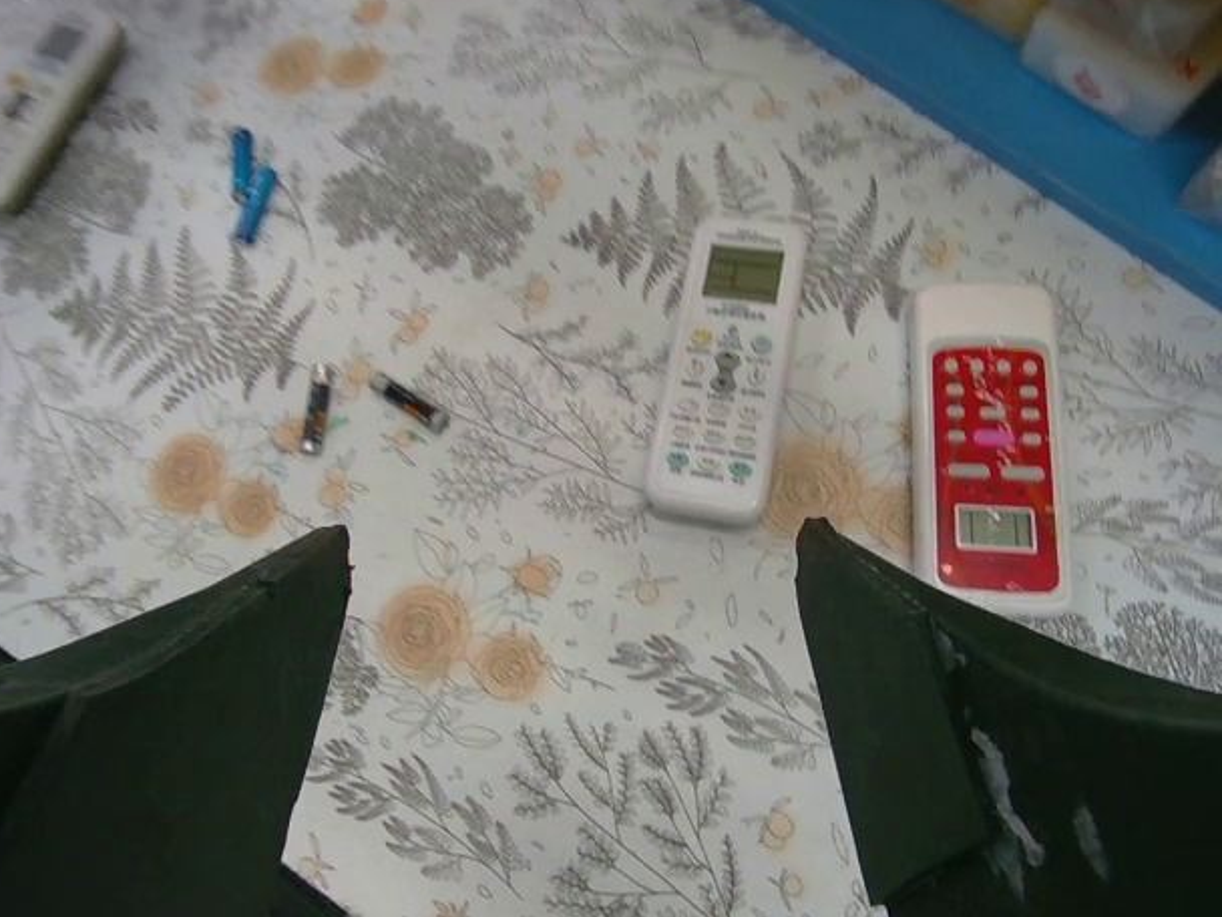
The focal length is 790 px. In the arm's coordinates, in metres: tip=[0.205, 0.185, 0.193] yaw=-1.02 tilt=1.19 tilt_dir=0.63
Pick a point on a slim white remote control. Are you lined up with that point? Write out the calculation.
Slim white remote control: pixel (714, 437)
Where the gripper would land if it went straight down: (666, 628)
Offset right in the image: about 0.023 m
Offset up in the image: about 0.072 m
Image right, in the arm's axes = (cos(yaw), sin(yaw)) = (cos(-1.02), sin(-1.02)) = (0.523, -0.852)
Image up, in the arm's axes = (-sin(yaw), cos(yaw)) = (0.852, 0.523)
Move = offset right * image right + offset up * image up = 0.023 * (0.523, -0.852) + 0.072 * (0.852, 0.523) = (0.073, 0.018) m
Goal = tip + move = (0.205, 0.185) + (0.073, 0.018) = (0.278, 0.203) m
Length of the move = sqrt(0.073^2 + 0.018^2) = 0.075 m
Lined up (within 0.02 m)? 0.075 >= 0.02, so no
